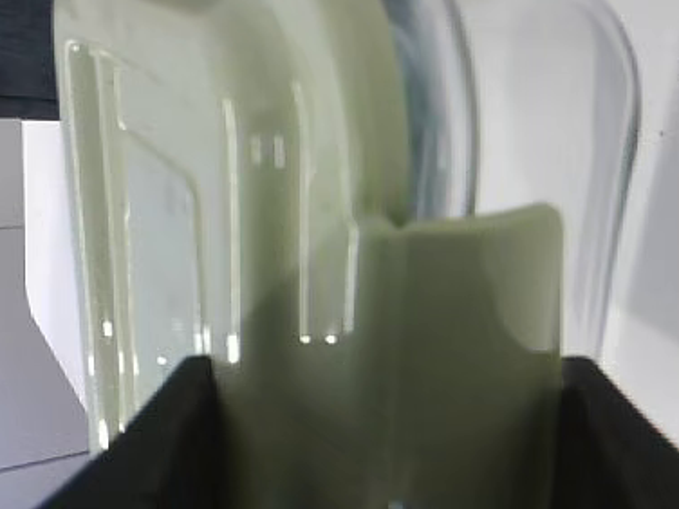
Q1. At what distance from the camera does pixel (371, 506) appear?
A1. 9 cm

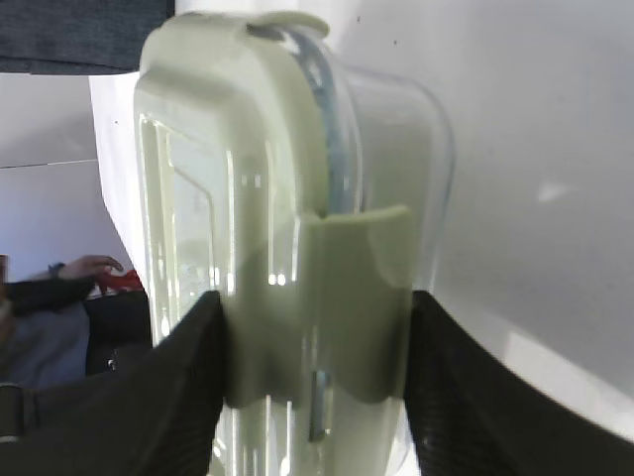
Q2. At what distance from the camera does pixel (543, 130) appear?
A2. 10 cm

